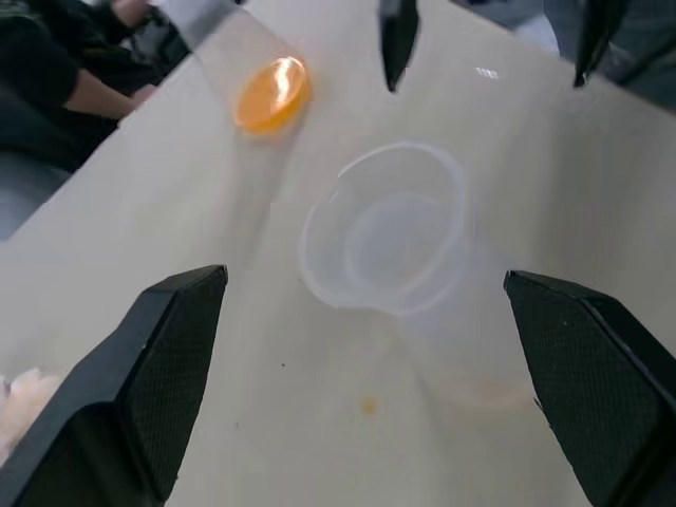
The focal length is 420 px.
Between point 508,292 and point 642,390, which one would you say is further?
point 508,292

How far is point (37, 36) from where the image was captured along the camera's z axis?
0.855 meters

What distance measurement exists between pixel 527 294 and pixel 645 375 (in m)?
0.035

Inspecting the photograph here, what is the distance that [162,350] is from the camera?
64mm

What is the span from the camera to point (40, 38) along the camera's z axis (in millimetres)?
859

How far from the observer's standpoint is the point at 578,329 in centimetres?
7.3

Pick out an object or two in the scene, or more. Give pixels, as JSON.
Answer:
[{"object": "clear cup", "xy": [217, 43]}]

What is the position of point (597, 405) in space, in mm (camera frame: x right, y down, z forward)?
(43, 25, 68)

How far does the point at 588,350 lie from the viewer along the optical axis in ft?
0.230

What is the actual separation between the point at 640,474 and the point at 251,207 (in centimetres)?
41.3

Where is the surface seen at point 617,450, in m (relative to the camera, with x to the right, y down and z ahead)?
(0.043, 0.030, 0.064)

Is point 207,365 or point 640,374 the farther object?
point 207,365

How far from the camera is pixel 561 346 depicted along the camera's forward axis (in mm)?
78

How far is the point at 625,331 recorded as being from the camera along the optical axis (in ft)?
0.216

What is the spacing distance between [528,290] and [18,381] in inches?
20.94

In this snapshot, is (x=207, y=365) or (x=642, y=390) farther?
(x=207, y=365)

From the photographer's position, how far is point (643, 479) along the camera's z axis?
6.0 cm

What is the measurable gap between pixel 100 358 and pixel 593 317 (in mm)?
78
